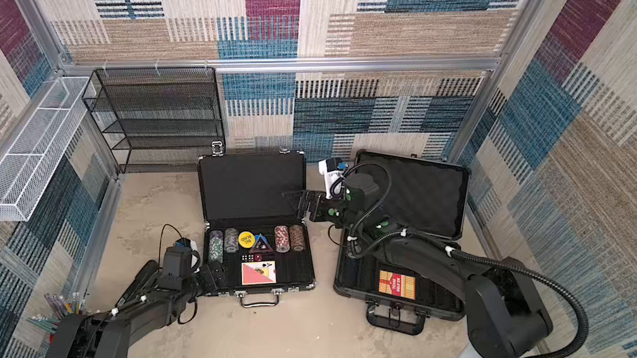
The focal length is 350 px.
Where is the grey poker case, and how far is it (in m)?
(398, 289), 0.904 m
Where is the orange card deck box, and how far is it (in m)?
(397, 284), 0.915 m
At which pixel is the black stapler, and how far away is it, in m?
(143, 278), 0.902 m
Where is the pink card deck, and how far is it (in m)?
(253, 273), 0.945 m
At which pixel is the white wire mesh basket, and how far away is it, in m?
(10, 192), 0.713 m
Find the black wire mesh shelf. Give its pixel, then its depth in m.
(156, 116), 1.116 m
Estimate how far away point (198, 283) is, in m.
0.812
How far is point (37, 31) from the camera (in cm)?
85.4
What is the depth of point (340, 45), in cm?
94.2
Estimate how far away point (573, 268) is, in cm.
76.7
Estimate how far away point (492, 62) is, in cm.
96.1
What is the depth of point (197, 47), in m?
0.930
